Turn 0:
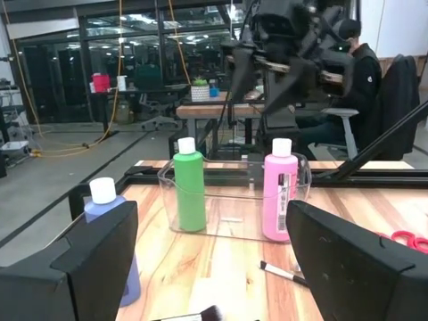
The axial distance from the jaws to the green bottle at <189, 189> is 345 mm.
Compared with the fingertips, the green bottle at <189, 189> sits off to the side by 14 mm left.
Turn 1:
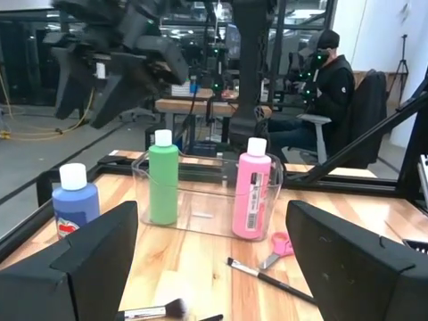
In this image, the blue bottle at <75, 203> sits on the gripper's left.
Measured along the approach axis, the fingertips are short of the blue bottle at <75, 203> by 180 mm.
